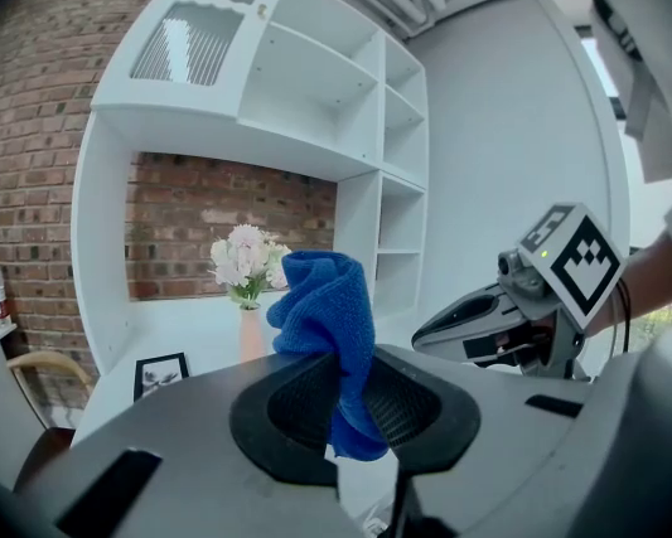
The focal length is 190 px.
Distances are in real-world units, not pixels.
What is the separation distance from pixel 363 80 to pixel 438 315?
0.71 metres

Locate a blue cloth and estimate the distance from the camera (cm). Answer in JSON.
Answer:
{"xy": [323, 311], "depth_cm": 9.2}

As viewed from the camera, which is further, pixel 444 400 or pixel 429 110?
pixel 429 110

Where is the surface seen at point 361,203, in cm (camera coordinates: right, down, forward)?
(8.2, -21.6, 59.6)

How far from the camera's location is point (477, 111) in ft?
2.18

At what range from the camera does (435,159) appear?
914mm

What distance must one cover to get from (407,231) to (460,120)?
30.29 inches

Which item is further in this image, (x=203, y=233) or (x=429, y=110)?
(x=429, y=110)

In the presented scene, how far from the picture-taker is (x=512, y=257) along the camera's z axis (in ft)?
0.44

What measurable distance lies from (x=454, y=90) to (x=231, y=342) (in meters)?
1.60

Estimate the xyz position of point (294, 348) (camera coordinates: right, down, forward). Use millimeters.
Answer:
(-22, 43, 98)

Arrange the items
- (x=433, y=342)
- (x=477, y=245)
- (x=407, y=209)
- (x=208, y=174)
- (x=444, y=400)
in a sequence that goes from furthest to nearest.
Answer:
(x=477, y=245), (x=407, y=209), (x=208, y=174), (x=433, y=342), (x=444, y=400)

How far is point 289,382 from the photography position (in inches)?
2.70

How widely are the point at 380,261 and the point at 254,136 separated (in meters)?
0.71

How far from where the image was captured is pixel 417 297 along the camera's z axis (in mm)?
749

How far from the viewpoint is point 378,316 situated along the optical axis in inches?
26.47

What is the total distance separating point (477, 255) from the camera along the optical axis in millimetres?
812

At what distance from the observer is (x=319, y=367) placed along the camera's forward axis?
0.09m
